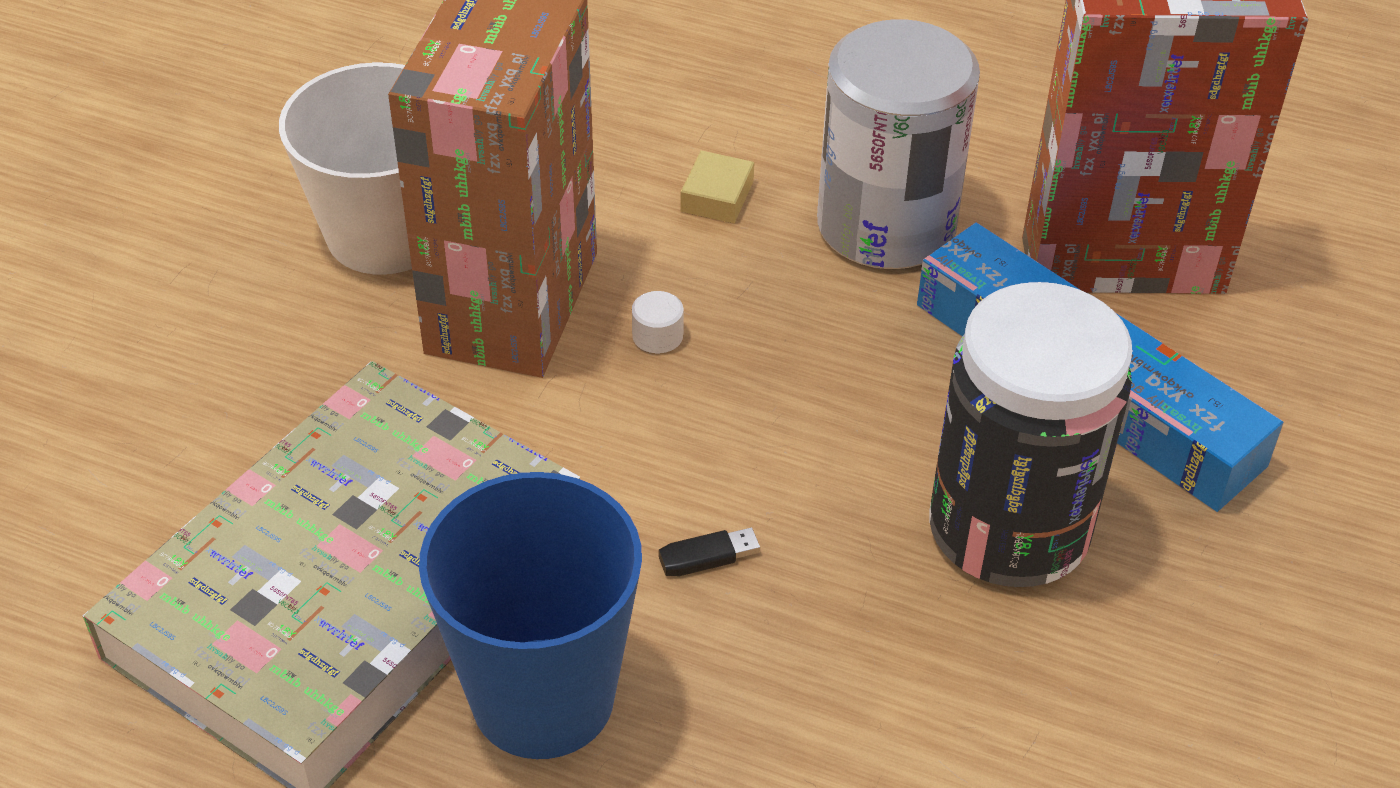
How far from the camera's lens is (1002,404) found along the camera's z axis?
2.552 ft

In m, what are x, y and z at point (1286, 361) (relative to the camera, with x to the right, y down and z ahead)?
(0.292, -0.016, 0.956)

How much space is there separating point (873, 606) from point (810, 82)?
37.1 centimetres

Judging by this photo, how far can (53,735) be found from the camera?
0.801 metres

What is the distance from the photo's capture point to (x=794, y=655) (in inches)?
32.80

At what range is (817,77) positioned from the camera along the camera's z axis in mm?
1105

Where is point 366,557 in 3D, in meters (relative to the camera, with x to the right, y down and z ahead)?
(-0.144, 0.070, 0.826)

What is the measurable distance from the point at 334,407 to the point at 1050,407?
0.330 metres

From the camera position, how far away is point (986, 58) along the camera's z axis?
1119mm

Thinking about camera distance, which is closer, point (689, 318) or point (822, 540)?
point (822, 540)

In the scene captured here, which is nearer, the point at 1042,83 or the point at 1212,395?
the point at 1212,395

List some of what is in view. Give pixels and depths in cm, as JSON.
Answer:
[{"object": "cylinder", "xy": [657, 322], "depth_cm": 94.0}, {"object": "book", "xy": [308, 582], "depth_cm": 81.6}]

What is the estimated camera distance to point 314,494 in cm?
84.9

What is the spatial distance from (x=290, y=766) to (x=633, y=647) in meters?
0.155

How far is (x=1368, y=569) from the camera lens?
869 millimetres

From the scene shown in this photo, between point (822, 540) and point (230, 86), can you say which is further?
point (230, 86)

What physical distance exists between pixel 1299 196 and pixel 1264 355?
0.417 feet

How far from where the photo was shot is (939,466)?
2.773 ft
